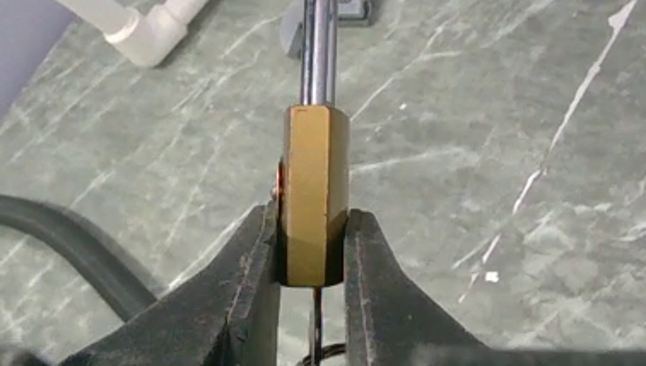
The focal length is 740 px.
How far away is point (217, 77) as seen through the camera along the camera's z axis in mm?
567

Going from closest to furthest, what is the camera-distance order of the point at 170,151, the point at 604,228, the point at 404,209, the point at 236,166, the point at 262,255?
the point at 262,255
the point at 604,228
the point at 404,209
the point at 236,166
the point at 170,151

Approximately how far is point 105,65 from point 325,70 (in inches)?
22.04

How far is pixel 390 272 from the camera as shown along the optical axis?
0.11 meters

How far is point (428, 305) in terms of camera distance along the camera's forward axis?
0.09 m

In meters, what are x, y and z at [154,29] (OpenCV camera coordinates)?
(-0.133, -0.121, 0.583)

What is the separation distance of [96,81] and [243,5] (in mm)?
156

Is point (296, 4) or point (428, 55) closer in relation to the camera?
point (428, 55)

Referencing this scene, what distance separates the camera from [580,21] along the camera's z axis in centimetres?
41.9

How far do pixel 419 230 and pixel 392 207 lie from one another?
2.4 centimetres

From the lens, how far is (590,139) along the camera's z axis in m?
0.39

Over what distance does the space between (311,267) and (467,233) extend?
28.6cm

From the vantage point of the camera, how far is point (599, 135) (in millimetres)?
384

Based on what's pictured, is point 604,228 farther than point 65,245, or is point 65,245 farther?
point 65,245

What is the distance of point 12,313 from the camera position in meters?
0.57

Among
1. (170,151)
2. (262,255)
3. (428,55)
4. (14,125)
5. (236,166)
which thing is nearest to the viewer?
(262,255)

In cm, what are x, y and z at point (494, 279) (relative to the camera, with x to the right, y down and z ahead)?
(8.9, 4.9, 38.3)

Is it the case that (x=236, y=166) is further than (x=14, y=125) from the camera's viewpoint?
No

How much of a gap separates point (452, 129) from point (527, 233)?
83mm

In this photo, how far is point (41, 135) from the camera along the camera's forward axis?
2.157 feet

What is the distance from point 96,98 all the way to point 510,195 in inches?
15.29

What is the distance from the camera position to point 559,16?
1.403 feet

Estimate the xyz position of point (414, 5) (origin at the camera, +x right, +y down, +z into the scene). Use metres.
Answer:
(0.062, -0.119, 0.492)
